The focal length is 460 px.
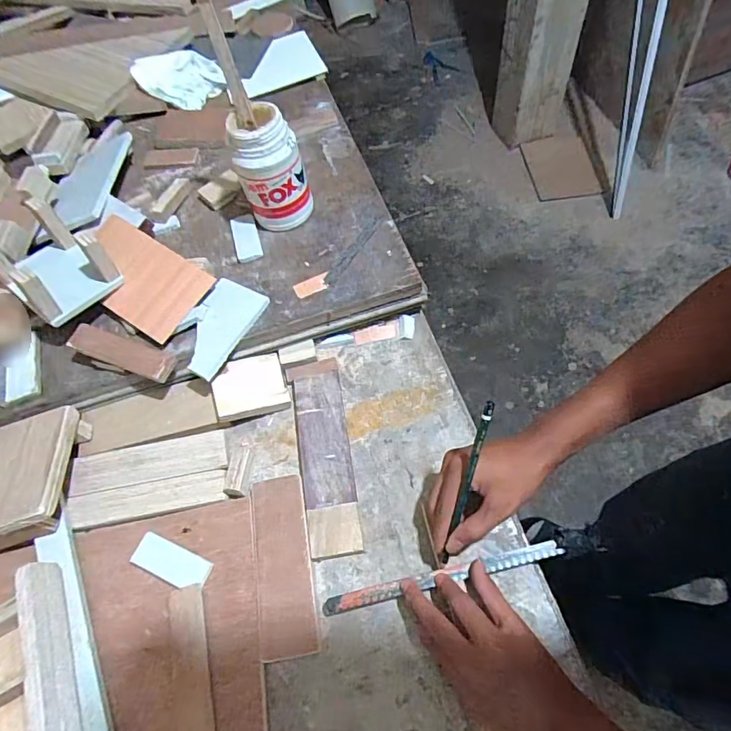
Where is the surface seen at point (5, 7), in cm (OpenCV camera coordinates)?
(-68.5, -68.1, 87.7)

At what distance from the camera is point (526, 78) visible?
5.423 ft

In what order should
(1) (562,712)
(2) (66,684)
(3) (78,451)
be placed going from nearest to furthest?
1. (1) (562,712)
2. (2) (66,684)
3. (3) (78,451)

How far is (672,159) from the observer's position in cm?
170.0

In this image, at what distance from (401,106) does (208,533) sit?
2.067 meters

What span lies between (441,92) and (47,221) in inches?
75.87

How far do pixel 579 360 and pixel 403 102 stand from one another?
4.576 feet

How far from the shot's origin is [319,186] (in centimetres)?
62.1

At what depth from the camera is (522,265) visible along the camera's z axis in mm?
1597

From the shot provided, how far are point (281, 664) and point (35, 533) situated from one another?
0.872 ft

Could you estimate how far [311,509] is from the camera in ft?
1.502

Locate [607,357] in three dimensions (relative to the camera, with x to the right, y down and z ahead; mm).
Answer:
(727, -25, 1387)

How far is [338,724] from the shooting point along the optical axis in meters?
0.383

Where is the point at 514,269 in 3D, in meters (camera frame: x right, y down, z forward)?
(0.514, -0.329, 1.588)

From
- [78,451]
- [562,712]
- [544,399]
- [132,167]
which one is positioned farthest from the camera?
[544,399]

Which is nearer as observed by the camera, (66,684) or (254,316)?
(66,684)

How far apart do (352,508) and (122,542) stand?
0.232m

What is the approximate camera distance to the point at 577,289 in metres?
1.511

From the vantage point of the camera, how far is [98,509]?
476 millimetres

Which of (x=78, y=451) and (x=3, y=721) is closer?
(x=3, y=721)

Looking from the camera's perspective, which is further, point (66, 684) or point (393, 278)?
point (393, 278)

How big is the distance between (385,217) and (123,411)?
39.0cm

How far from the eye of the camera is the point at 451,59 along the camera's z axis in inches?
83.63
